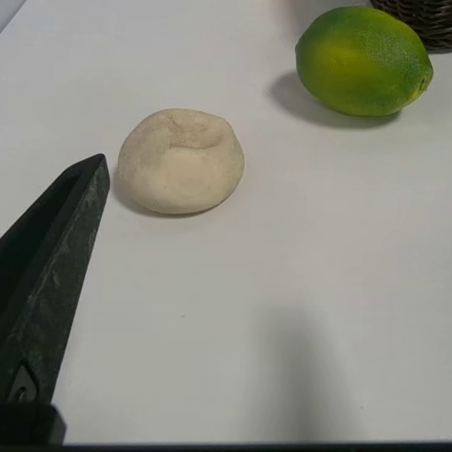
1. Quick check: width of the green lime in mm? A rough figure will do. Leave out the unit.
73
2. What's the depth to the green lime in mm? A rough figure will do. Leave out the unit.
274
